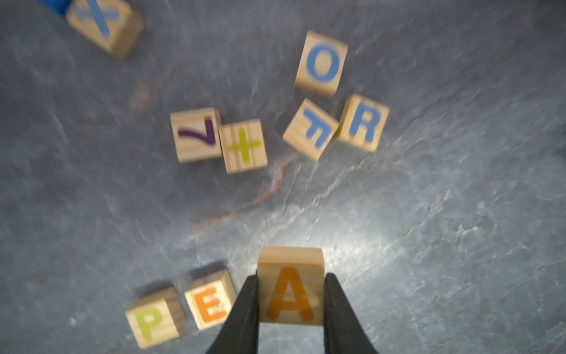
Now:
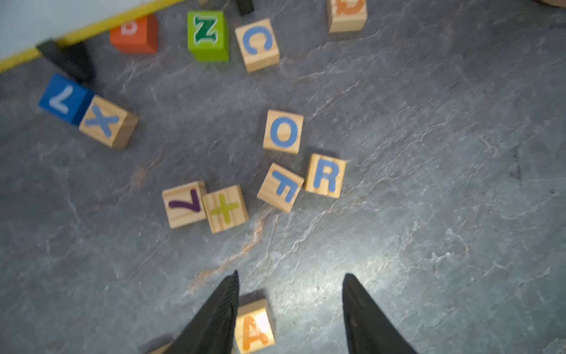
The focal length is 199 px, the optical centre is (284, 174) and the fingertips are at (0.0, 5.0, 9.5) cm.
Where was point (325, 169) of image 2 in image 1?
[365, 115]
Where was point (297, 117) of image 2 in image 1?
[340, 47]
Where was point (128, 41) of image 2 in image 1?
out of view
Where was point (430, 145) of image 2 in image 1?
[479, 108]
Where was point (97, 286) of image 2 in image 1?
[87, 220]
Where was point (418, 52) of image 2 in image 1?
out of view
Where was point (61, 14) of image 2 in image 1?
out of view
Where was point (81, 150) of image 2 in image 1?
[70, 54]
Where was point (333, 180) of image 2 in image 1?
[372, 129]
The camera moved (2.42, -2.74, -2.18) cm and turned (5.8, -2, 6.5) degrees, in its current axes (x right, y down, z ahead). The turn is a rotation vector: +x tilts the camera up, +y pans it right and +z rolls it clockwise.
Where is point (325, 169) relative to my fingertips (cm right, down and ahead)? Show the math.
Same point in image 1: (365, 115)
Lens distortion: small
Corrected for the turn = (365, 115) rotated by (-5.8, 2, -6.5) degrees = (365, 127)
Parallax in y = 127 - 169 = -42 px
Pixels from centre = 127 - 174 = -47 px
Depth = (focal length * move down - pixels from centre * move ahead) / parallax = (199 * (-2.74) - (-47) * (-2.18)) / (-42) = (-545.26 - 102.46) / (-42) = -647.72 / (-42) = 15.4 cm
Right of the camera = (x - centre x) * depth / focal length = (325 - 284) * 15.4 / 199 = 3.2 cm
Down from the camera = (y - centre y) * depth / focal length = (169 - 174) * 15.4 / 199 = -0.4 cm
Offset = (right, down, depth) - fingertips = (3.2, -0.4, 15.4) - (0.0, 5.0, 9.5) = (3.2, -5.4, 5.9) cm
If I closed now, would that point be between the fingertips? no
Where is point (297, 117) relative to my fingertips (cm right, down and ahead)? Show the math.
Same point in image 1: (340, 47)
Lens distortion: small
Corrected for the turn = (340, 47) rotated by (-5.8, 2, -6.5) degrees = (331, 67)
Parallax in y = 67 - 117 = -50 px
Pixels from centre = 67 - 174 = -107 px
Depth = (focal length * move down - pixels from centre * move ahead) / parallax = (199 * (-2.74) - (-107) * (-2.18)) / (-50) = (-545.26 - 233.26) / (-50) = -778.52 / (-50) = 15.6 cm
Right of the camera ≈ 1.0 cm
Down from the camera ≈ -4.2 cm
Offset = (right, down, depth) - fingertips = (1.0, -4.2, 15.6) - (0.0, 5.0, 9.5) = (1.0, -9.2, 6.1) cm
If I closed now, would that point be between the fingertips? no
